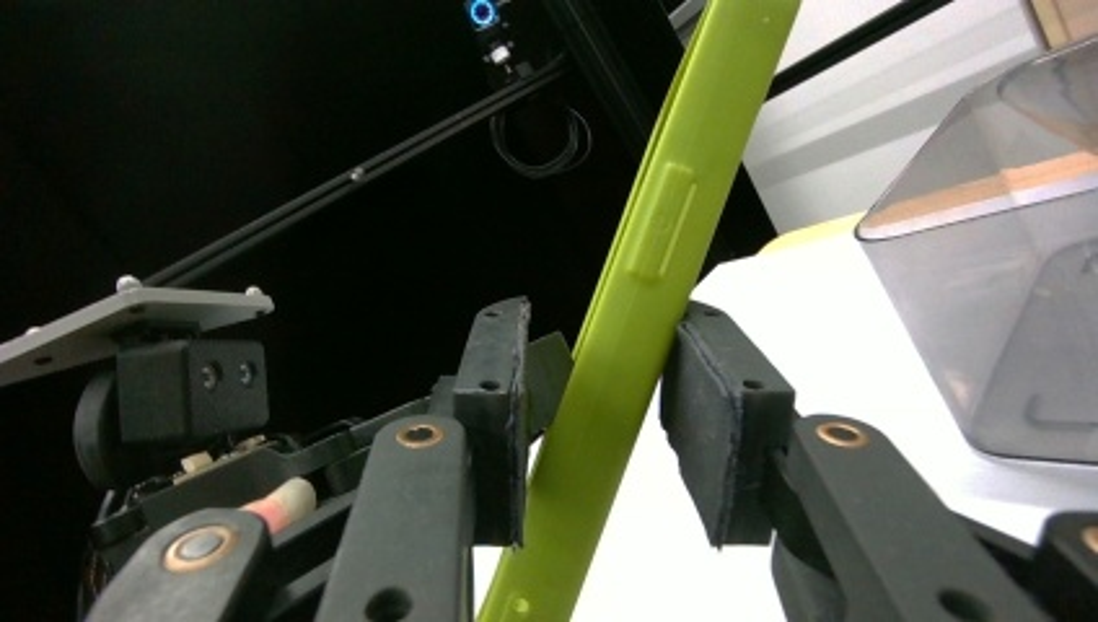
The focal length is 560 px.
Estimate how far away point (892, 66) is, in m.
1.251
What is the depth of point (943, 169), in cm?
24.3
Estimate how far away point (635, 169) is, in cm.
152.7
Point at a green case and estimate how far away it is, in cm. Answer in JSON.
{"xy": [728, 60], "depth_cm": 11.2}
